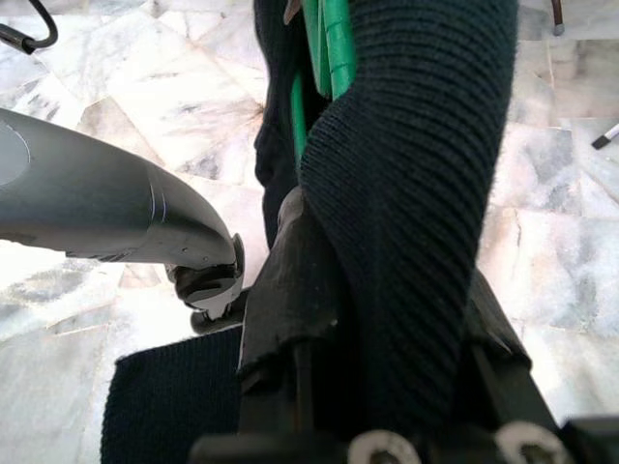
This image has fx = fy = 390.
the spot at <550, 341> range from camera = 29.6 inches
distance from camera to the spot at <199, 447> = 2.4 inches
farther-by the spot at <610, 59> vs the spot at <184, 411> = 39.4 inches
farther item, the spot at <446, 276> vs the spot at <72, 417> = the spot at <72, 417>
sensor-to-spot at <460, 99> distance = 3.2 inches
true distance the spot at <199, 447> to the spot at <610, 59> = 56.4 inches
